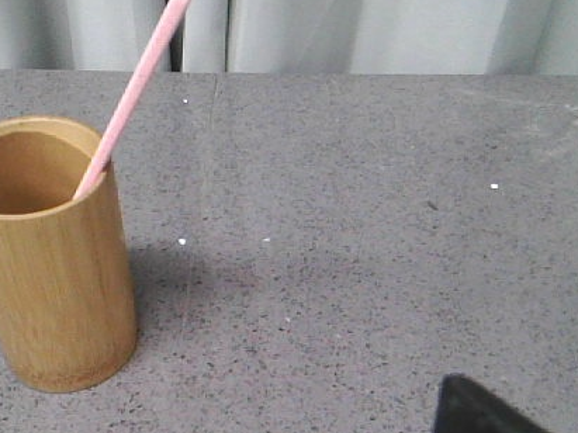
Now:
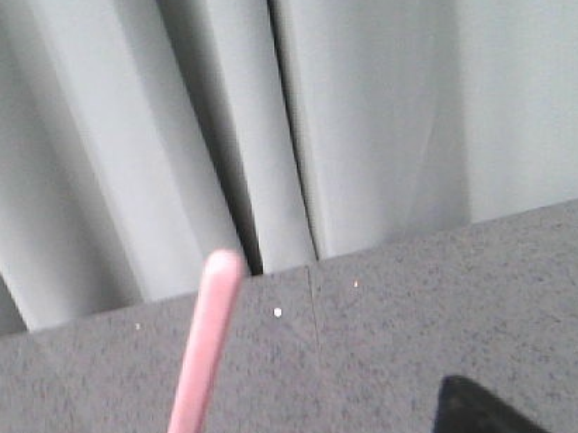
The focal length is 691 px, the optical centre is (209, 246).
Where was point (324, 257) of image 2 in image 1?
[230, 71]
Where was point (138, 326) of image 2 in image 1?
[72, 85]
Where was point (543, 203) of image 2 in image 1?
[400, 73]
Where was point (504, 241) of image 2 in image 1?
[362, 90]
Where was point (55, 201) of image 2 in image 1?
out of view
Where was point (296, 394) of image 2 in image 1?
[184, 155]
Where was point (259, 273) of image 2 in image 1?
[177, 70]
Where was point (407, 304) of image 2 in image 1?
[280, 116]
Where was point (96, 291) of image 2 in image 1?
[39, 50]
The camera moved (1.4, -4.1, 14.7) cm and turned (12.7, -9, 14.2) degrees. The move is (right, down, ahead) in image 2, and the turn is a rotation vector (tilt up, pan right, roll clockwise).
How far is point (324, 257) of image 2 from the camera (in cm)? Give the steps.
Same point in image 1: (230, 71)
Lens distortion: small
Without the rotation = (230, 71) rotated by (-12.7, 9, -14.2) degrees = (313, 212)
Shift in y = 212 - 257 = -45 px
Pixels from centre = 212 - 246 = -34 px
Depth = (focal length * move down - pixels from centre * move ahead) / shift = (691 * (-4.1) - (-34) * 14.7) / (-45) = (-2833.1 - (-499.8)) / (-45) = -2333.3 / (-45) = 51.9 cm
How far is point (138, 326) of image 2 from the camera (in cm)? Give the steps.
Same point in image 1: (72, 85)
Lens distortion: small
Without the rotation = (72, 85) rotated by (-12.7, 9, -14.2) degrees = (168, 265)
Shift in y = 265 - 326 = -61 px
Pixels from centre = 265 - 246 = 19 px
Depth = (focal length * move down - pixels from centre * move ahead) / shift = (691 * (-4.1) - 19 * 14.7) / (-61) = (-2833.1 - 279.3) / (-61) = -3112.4 / (-61) = 51.0 cm
